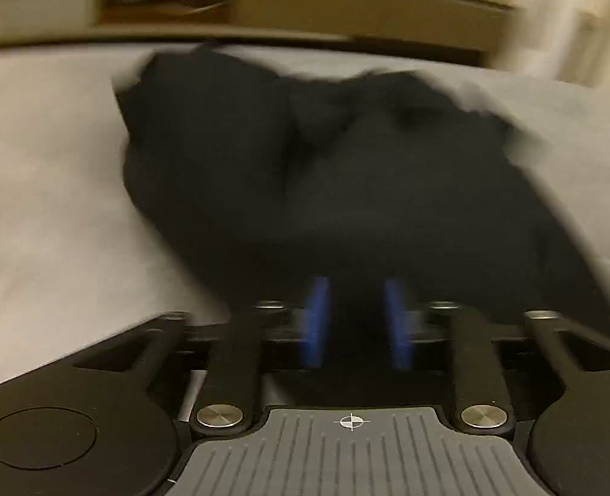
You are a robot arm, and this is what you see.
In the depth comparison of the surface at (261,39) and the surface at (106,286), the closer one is the surface at (106,286).
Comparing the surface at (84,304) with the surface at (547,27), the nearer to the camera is the surface at (84,304).
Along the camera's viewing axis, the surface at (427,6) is 1.5 meters out.
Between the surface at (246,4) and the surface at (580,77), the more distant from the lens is the surface at (580,77).
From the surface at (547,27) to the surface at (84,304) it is 2.0 meters.
